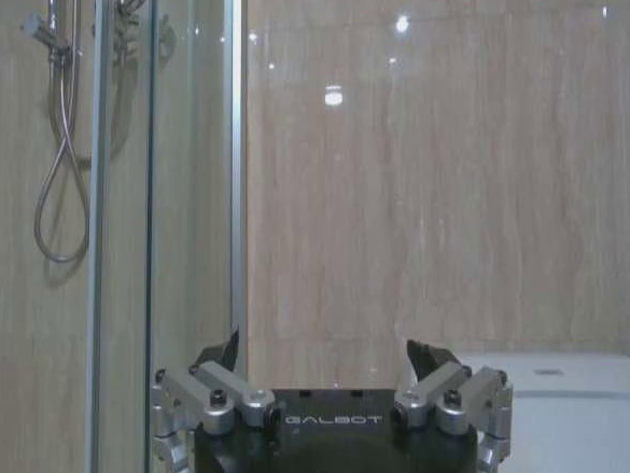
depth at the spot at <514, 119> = 0.818 m
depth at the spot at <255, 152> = 0.871 m
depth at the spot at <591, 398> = 0.476 m
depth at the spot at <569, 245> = 0.769 m
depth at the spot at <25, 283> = 0.851 m
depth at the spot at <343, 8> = 0.898 m
